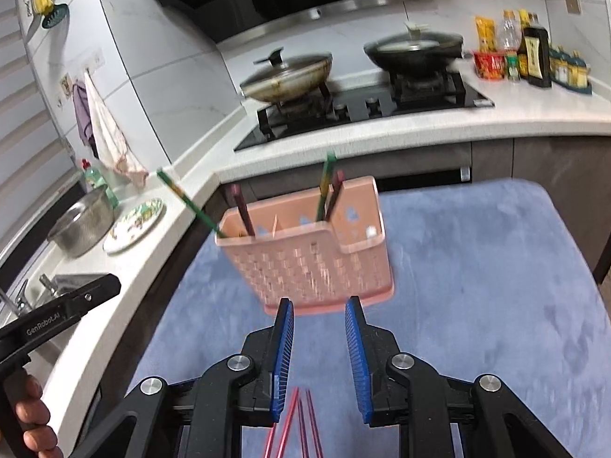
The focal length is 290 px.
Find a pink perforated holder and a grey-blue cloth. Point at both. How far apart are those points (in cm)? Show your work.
Pink perforated holder: at (317, 264), depth: about 32.1 cm
Grey-blue cloth: at (497, 292), depth: about 31.3 cm
Gap across the image: about 23.1 cm
Depth gap = 32.1 - 31.3 = 0.8 cm
Distance = sqrt(gap across the image^2 + depth gap^2) = sqrt(23.1^2 + 0.8^2) = 23.1 cm
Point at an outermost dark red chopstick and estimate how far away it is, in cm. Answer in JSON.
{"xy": [312, 416], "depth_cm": 27.5}
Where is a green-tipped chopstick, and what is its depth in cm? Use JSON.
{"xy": [165, 178], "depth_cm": 27.3}
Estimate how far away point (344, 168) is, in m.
0.705
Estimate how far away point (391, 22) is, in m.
0.867
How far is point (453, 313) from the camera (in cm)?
31.7
